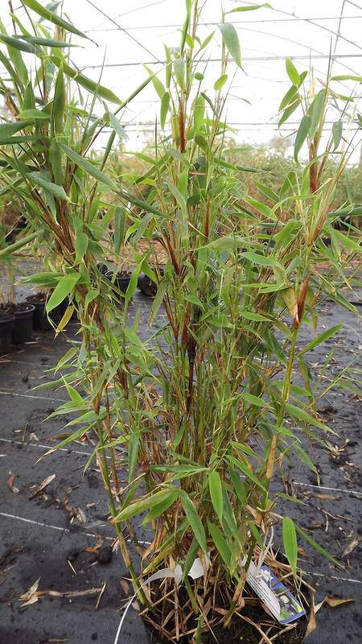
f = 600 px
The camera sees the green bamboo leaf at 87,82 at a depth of 725 mm.
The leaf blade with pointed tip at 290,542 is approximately 18 mm in width.
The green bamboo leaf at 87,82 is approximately 12 mm in width.
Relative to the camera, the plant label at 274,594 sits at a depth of 931 mm.
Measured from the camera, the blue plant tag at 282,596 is 948 mm away.
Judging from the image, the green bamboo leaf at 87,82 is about 103 mm long.
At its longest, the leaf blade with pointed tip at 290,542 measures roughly 79 mm.
